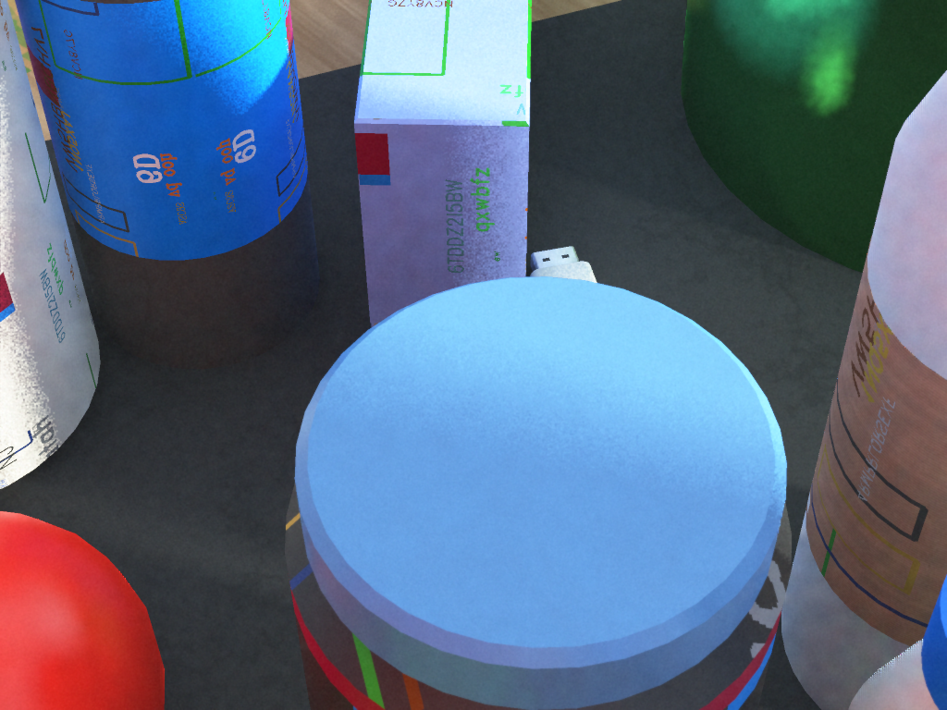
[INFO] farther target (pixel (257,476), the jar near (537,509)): pixel (257,476)
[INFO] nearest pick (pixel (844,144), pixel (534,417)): pixel (534,417)
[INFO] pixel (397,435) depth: 0.246 m
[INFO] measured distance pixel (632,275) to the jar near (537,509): 0.220 m
